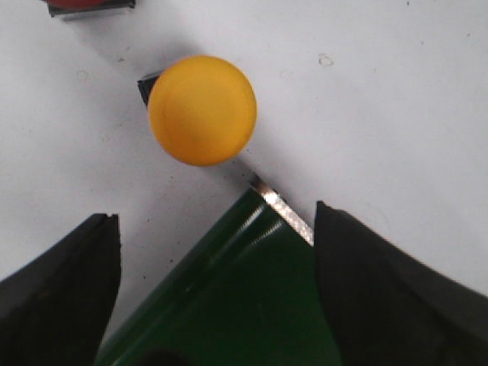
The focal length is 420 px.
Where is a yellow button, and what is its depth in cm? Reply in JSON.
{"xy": [203, 106], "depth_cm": 14.8}
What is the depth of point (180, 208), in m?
0.230
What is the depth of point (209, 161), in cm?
15.3
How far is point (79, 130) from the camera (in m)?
0.214
